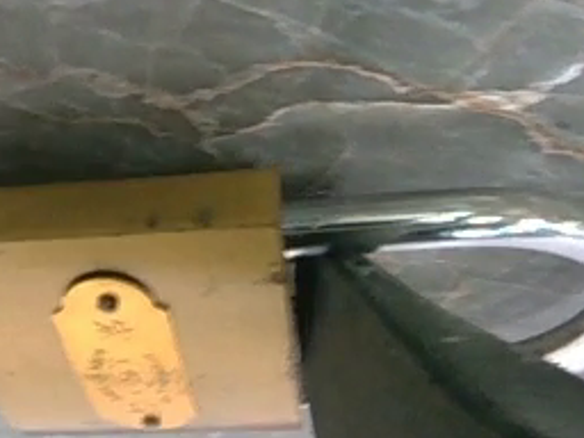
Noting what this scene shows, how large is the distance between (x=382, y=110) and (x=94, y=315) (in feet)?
0.162

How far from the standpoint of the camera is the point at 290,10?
111 millimetres

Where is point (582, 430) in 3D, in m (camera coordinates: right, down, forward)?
(0.021, 0.016, 0.082)

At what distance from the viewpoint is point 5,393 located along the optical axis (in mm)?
158

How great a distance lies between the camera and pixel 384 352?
0.343 ft

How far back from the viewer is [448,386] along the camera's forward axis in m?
0.091

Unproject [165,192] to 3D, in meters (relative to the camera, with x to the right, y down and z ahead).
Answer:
(-0.017, -0.003, 0.129)

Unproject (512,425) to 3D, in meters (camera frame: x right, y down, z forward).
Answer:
(0.016, 0.015, 0.082)

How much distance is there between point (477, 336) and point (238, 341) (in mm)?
49

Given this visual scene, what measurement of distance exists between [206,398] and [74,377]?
2.1cm

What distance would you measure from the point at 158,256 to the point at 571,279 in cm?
7.0

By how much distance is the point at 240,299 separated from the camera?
13.9 centimetres

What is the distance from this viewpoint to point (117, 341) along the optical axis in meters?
0.146

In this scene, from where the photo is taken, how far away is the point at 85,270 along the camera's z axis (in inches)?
5.20

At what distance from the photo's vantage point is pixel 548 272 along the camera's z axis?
0.540 ft

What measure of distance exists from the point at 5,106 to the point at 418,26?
0.168 feet

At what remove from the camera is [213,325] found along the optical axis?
0.469 ft

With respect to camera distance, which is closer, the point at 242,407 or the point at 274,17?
the point at 274,17

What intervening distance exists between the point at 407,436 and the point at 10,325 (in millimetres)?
66
